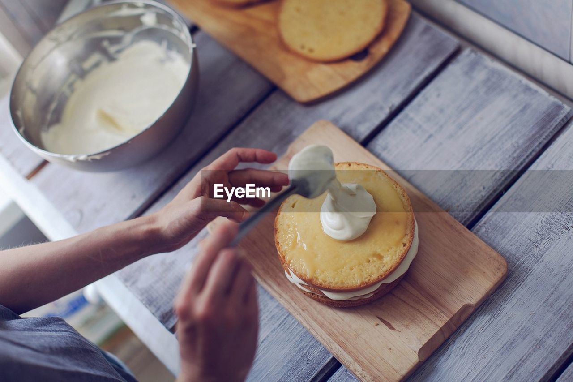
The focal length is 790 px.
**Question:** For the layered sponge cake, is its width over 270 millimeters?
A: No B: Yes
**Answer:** A

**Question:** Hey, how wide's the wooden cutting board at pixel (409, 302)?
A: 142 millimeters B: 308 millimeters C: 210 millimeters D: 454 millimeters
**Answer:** C

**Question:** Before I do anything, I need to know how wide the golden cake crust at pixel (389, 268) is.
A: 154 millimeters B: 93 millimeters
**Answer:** A

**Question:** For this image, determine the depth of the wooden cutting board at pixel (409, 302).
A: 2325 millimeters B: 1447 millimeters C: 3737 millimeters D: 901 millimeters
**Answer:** D

